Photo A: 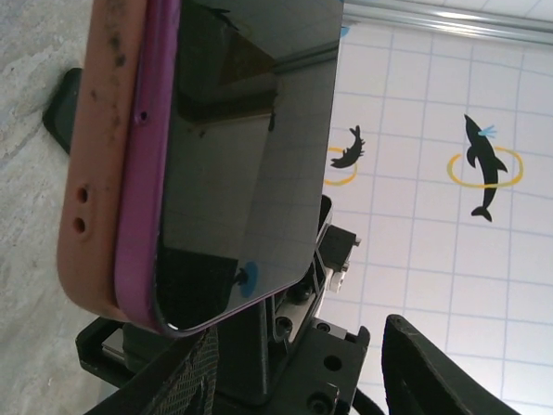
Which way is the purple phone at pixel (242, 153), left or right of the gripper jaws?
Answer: From what I can see, left.
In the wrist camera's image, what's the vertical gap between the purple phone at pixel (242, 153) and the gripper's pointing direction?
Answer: About 5.1 cm up.
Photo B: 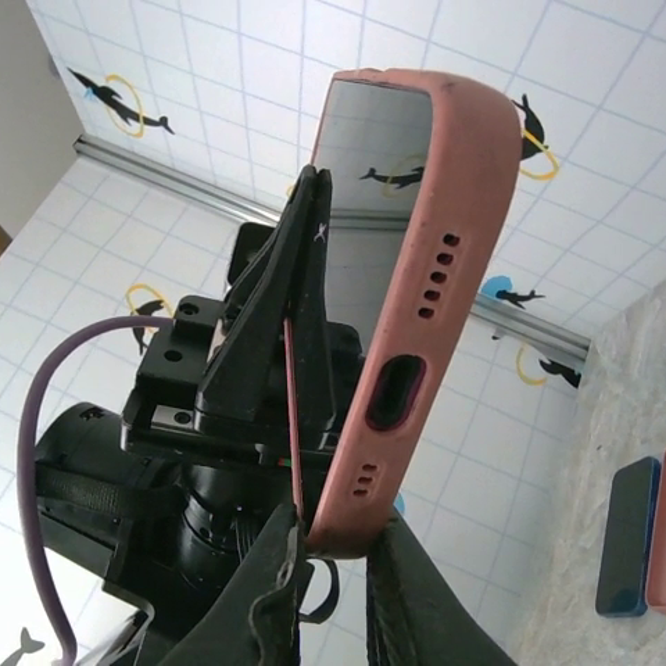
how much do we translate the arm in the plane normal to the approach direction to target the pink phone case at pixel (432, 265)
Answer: Correction is 1.0 cm to the right and 5.3 cm up.
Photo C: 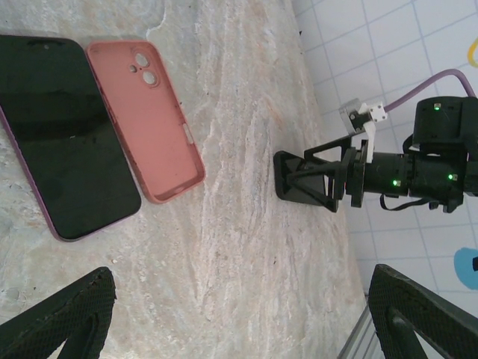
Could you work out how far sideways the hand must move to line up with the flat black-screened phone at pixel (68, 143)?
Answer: Estimate: 12.7 cm to the left.
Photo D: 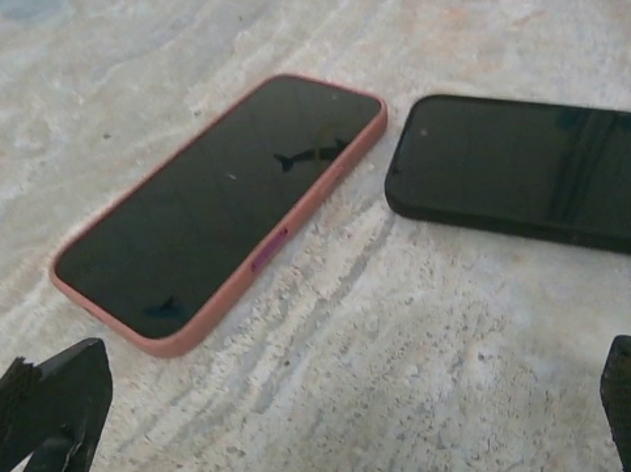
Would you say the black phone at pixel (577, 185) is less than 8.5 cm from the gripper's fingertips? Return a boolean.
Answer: false
